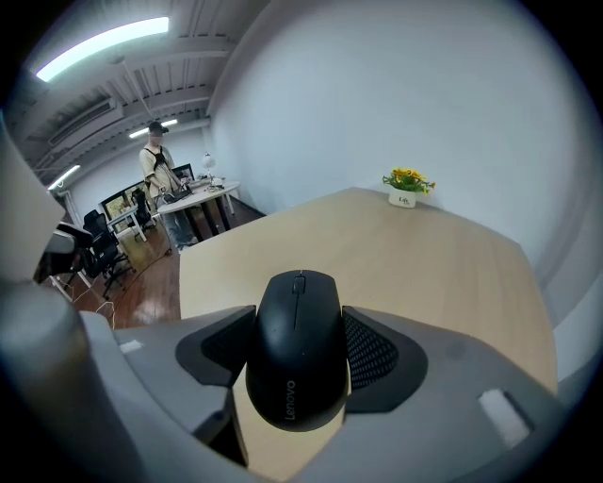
range the black computer mouse at <297, 350> to point <233, 225> (centimetres):
269.0
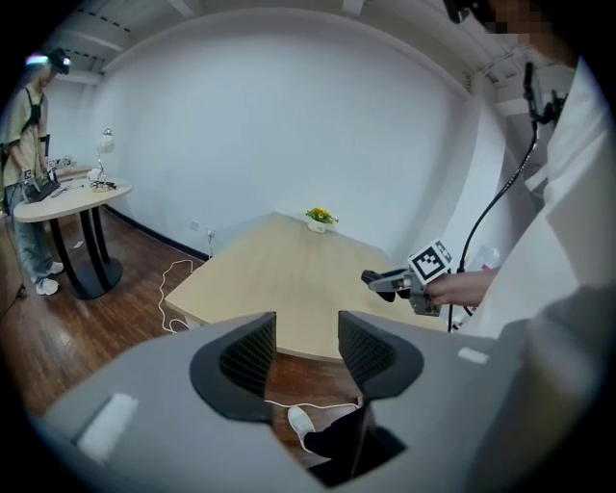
range the table at <289, 280> to point <209, 141> (centimetres):
137.0
